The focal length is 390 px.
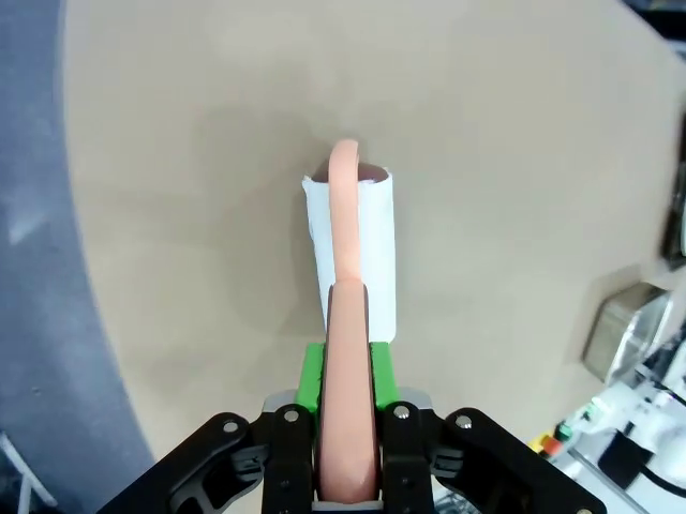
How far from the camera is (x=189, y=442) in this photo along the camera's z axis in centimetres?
9.1

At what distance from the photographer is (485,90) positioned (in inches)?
9.45

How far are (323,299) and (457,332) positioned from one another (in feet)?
0.524

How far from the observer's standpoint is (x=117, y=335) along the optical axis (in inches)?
7.84

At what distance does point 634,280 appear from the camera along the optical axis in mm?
466

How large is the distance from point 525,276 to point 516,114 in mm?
150

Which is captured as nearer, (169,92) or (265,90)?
(169,92)

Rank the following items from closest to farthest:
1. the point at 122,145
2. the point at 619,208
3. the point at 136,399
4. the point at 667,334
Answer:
1. the point at 122,145
2. the point at 136,399
3. the point at 619,208
4. the point at 667,334

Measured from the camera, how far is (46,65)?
13.1 centimetres

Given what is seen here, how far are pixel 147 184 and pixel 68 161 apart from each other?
45 mm

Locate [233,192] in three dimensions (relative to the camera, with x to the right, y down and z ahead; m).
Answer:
(-0.058, -0.038, 0.199)

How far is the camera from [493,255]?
302 millimetres

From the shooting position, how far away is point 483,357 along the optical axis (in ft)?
1.148

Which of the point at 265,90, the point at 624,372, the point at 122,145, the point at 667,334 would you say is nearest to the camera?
the point at 122,145

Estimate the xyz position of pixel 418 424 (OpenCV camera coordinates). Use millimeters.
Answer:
(21, 44, 98)

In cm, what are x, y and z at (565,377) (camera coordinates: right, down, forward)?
(30.8, 15.9, 46.2)

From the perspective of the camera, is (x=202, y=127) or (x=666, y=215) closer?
(x=202, y=127)

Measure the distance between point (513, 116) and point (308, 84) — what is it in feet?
0.531

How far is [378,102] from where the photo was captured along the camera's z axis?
0.214 meters

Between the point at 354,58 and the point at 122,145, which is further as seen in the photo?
the point at 354,58

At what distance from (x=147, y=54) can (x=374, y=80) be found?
12.5cm

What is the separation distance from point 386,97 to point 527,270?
0.697 ft

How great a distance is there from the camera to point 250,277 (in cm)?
22.3
